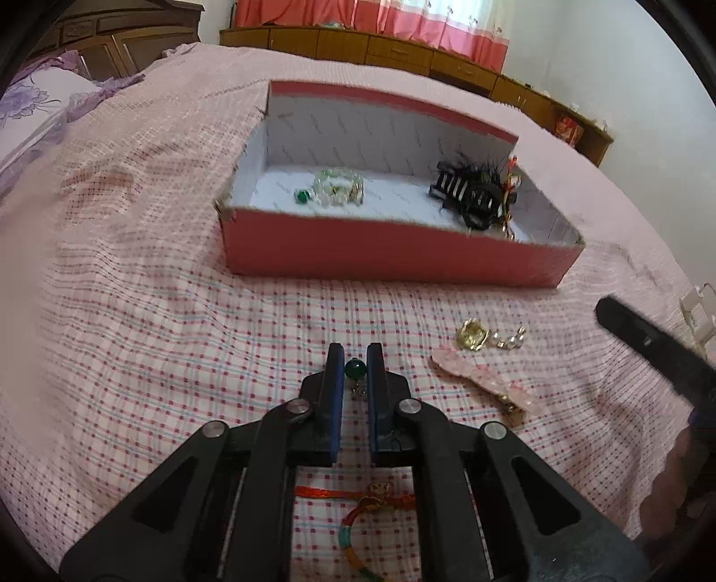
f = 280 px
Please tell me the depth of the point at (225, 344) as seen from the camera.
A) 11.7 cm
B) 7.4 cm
A)
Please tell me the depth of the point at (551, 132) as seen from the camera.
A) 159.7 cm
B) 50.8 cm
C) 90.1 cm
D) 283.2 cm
A)
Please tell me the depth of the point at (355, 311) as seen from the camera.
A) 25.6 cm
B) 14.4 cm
B)
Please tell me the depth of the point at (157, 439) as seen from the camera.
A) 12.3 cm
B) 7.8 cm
B)
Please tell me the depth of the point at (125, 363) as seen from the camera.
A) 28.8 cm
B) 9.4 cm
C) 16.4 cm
B)
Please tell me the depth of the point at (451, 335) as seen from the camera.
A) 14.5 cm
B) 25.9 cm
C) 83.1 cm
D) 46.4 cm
A)
